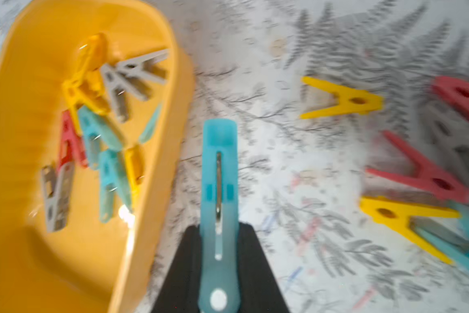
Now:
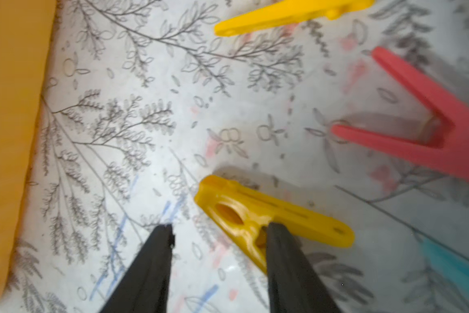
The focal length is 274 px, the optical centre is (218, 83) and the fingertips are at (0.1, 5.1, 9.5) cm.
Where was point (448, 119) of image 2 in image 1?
[420, 164]
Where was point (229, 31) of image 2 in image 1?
[307, 117]
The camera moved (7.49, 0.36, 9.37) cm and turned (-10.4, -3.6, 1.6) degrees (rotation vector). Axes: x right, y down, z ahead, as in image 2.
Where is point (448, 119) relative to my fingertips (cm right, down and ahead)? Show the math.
Same point in image 1: (420, 164)
Lens distortion: small, but non-square pixels can throw off triangulation
Depth by eye ≈ 7.8 cm
Right of the camera = (x - centre x) × depth / focal length = (448 - 218) × 7.8 / 274 = 6.5 cm
Down from the camera = (y - centre y) × depth / focal length = (119 - 83) × 7.8 / 274 = 1.0 cm
Offset = (right, down, depth) - fingertips = (6.5, 1.0, 7.8) - (0.1, 5.1, 9.5) = (6.4, -4.1, -1.7) cm
Between the fingers? no
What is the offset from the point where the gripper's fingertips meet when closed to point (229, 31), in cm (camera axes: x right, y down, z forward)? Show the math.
Same point in image 1: (307, 117)
Lens distortion: small
Corrected for the turn = (307, 117) rotated by (10.4, 3.6, -1.6) degrees = (326, 64)
Parallax in x = 326 - 229 = 97 px
Pixels from centre = 326 - 218 = 108 px
Depth = (focal length × move right - pixels from centre × move ahead) / parallax = (274 × 7.49 - 108 × 9.37) / 97 = (2052.26 - 1011.96) / 97 = 1040.3 / 97 = 10.7 cm
Right of the camera = (x - centre x) × depth / focal length = (229 - 218) × 10.7 / 274 = 0.4 cm
Down from the camera = (y - centre y) × depth / focal length = (31 - 83) × 10.7 / 274 = -2.0 cm
Offset = (right, down, depth) - fingertips = (0.4, -2.0, 10.7) - (0.1, 5.1, 9.5) = (0.3, -7.1, 1.2) cm
Between the fingers? no
